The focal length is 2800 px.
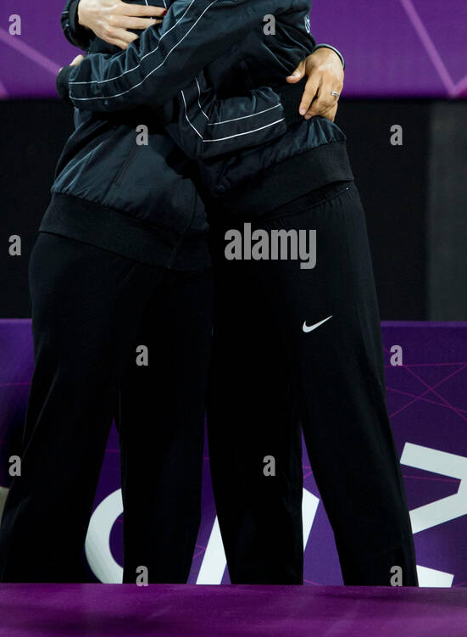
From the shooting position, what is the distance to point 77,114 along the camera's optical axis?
5.16 m

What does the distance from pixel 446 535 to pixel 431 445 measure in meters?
0.19

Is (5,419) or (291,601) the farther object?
(5,419)

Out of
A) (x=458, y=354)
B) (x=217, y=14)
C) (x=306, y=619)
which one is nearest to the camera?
(x=306, y=619)

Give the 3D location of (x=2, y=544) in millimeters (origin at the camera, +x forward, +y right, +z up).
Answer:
(4846, -399, -389)

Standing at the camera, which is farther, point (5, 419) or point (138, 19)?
point (5, 419)

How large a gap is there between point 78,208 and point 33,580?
65 centimetres

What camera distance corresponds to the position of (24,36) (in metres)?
7.14

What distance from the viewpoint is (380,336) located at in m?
4.95

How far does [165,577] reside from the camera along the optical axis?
493 centimetres

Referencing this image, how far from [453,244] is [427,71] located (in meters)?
0.44

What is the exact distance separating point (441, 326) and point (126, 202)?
1.14 metres

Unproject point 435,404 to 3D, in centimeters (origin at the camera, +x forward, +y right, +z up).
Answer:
(572, 41, -17)

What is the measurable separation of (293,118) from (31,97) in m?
2.36

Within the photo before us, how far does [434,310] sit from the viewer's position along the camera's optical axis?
6.98m

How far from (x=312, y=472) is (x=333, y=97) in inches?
31.7

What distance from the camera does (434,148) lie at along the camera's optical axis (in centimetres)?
700

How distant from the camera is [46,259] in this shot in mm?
4871

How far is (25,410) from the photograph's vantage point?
5.79 metres

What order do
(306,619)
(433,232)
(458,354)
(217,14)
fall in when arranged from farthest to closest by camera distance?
(433,232)
(458,354)
(217,14)
(306,619)

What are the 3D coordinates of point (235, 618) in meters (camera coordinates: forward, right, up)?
(3.63, 0.00, -0.39)

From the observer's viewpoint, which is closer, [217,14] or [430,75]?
[217,14]

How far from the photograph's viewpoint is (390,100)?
702 centimetres
